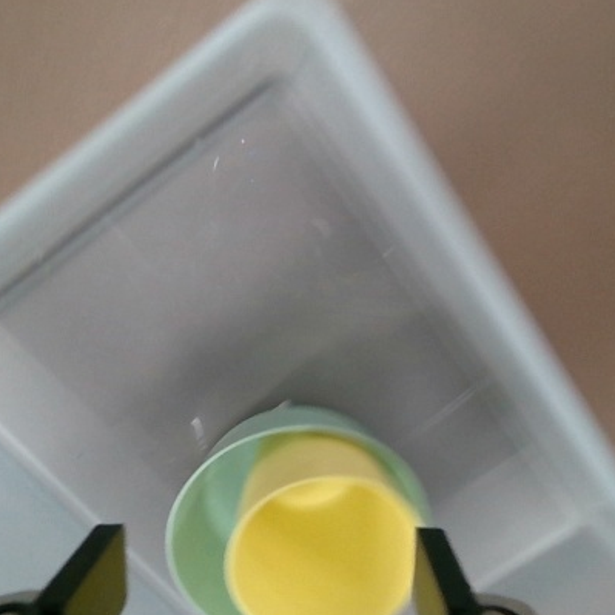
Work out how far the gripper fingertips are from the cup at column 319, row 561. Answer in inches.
4.2 in
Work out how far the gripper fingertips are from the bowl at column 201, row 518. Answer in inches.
4.6 in
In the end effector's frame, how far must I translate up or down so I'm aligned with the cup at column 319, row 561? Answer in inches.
down by 2.0 in
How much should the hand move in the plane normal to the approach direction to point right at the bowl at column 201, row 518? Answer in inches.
left by 1.5 in and down by 1.5 in
